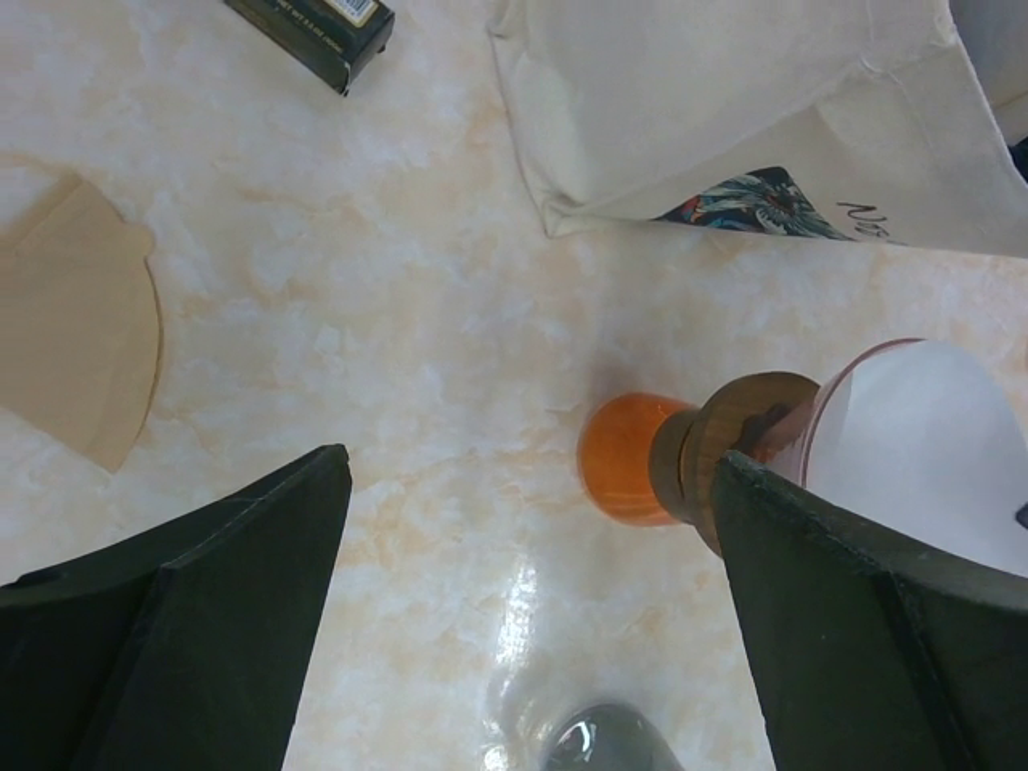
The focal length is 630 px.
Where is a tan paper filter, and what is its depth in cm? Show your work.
Pixel: (73, 330)
Edge pixels: (81, 175), (81, 453)
Span in pixels = 453 - 175 = 278 px
True span ≈ 14.8 cm
Distance from the camera = focal length · true span / span in pixels = 630 · 14.8 / 278 = 33.5 cm
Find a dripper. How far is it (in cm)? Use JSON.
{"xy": [836, 403], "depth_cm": 22.1}
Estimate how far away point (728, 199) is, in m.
0.372
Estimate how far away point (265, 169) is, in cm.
36.5
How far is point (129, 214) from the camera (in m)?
0.339
